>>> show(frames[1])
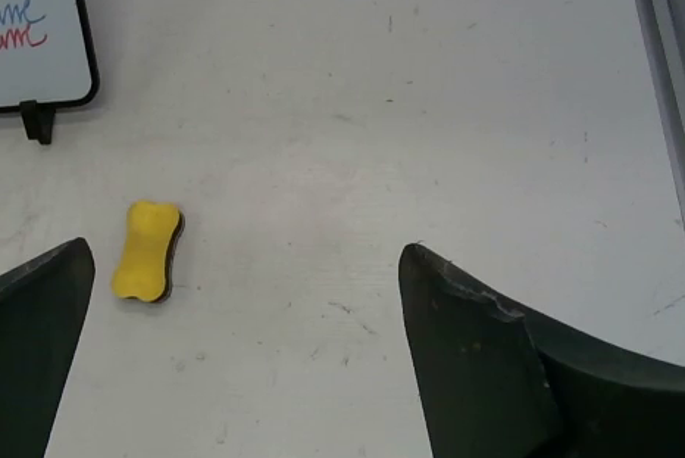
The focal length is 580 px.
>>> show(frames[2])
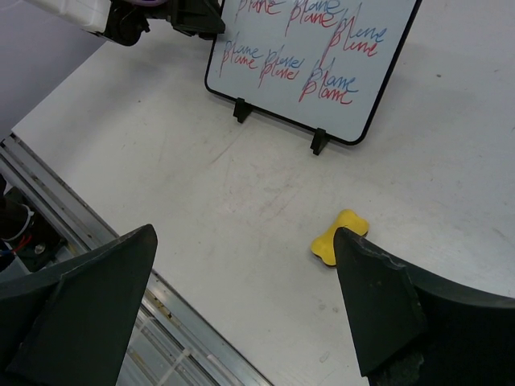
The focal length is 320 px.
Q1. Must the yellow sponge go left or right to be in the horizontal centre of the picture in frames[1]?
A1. right

